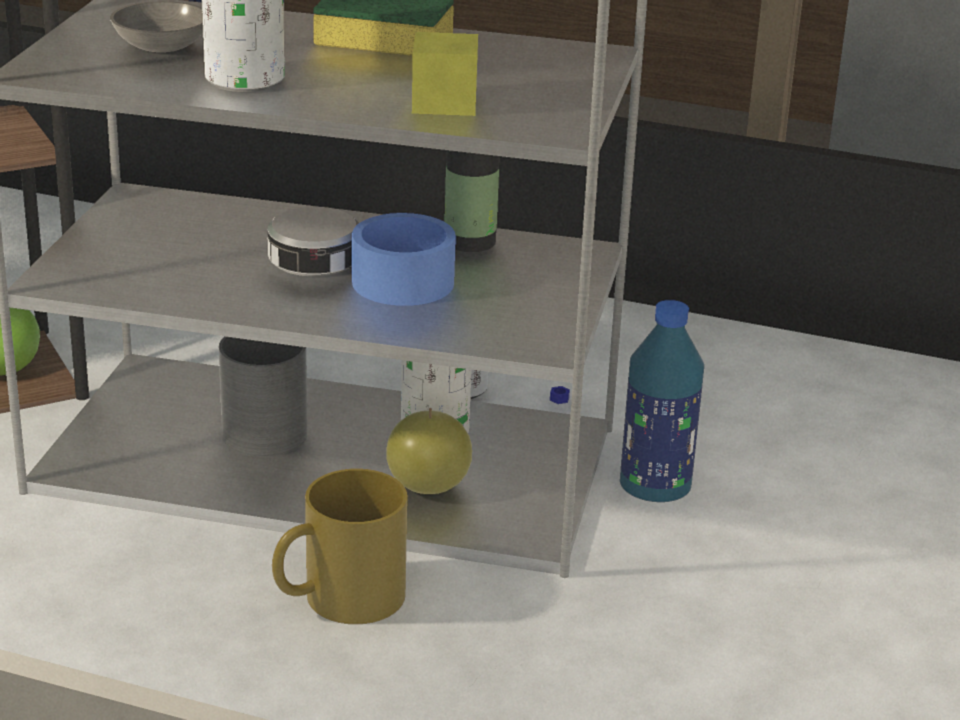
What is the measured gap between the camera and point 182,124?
2246mm

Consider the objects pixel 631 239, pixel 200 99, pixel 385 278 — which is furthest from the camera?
pixel 631 239

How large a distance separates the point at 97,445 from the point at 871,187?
881mm

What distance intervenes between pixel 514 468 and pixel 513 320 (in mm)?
207

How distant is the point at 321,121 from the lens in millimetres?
1442

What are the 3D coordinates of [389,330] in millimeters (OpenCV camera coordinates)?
(-78, -25, 1549)

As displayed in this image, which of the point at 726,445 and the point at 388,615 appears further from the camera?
the point at 726,445

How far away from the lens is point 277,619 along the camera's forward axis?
5.011 ft

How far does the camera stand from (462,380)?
1.725 meters

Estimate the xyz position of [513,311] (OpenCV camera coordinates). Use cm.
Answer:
(3.0, -4.3, 158.8)

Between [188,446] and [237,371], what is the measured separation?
104mm

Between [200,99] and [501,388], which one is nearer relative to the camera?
[200,99]

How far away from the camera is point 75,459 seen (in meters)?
1.714

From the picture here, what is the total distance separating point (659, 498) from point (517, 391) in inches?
9.55

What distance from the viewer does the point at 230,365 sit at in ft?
5.557

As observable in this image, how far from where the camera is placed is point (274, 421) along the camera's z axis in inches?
67.49

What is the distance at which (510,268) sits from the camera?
1.664 m
